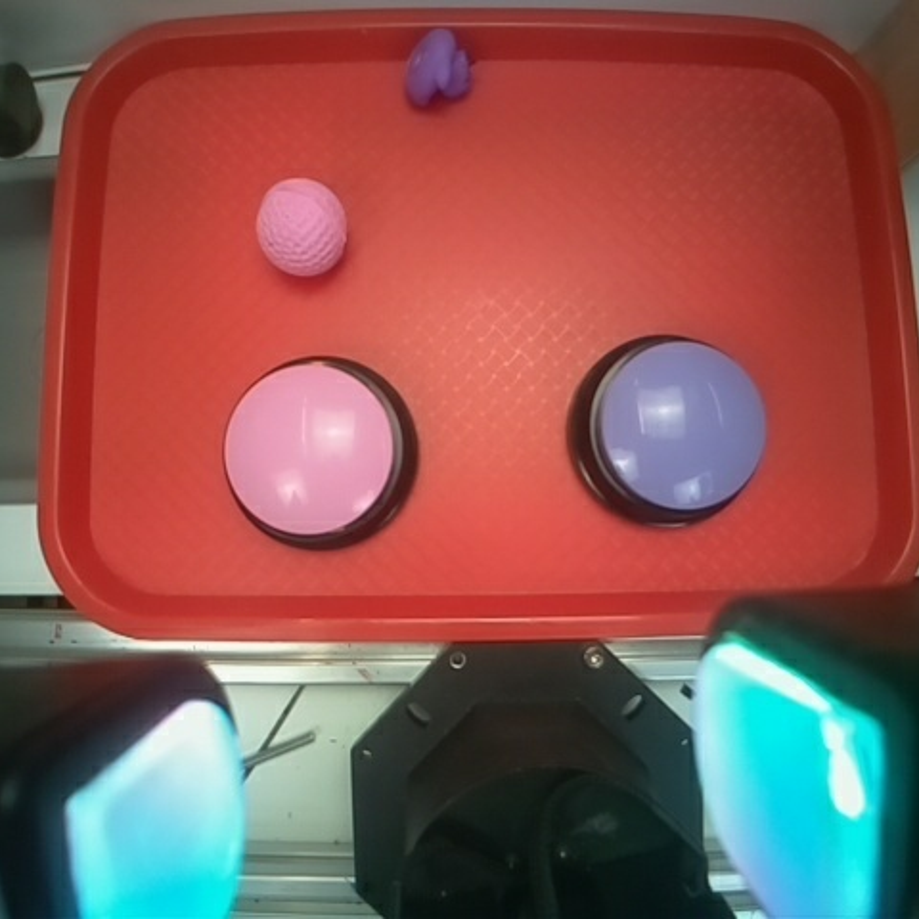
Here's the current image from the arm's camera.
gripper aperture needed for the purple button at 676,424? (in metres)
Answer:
Probably around 0.077 m.
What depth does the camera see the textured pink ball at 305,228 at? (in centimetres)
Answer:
Maybe 27.9 cm.
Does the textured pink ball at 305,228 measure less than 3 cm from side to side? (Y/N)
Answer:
N
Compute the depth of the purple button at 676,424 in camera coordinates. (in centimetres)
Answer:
27.0 cm from the camera.
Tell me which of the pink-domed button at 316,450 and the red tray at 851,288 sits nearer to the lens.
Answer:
The pink-domed button, by the look of it.
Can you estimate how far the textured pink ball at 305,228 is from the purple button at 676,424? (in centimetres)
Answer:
Around 18.5 cm, point to point.
